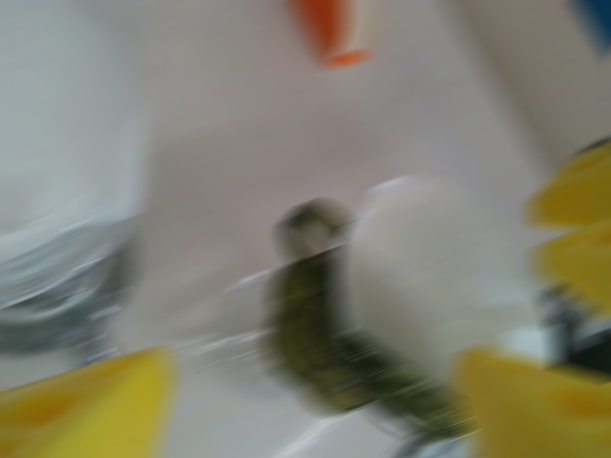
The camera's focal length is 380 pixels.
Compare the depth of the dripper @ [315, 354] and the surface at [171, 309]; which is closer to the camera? the dripper @ [315, 354]
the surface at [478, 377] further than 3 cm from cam yes
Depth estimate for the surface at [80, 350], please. around 17.7 cm
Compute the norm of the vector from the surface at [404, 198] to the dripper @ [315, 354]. around 10.5 cm
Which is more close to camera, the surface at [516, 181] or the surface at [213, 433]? the surface at [213, 433]
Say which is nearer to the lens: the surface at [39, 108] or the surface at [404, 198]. the surface at [39, 108]
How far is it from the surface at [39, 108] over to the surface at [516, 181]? around 58.5 cm
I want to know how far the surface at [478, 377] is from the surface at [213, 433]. around 23.8 cm
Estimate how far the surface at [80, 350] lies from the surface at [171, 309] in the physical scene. around 10.1 cm
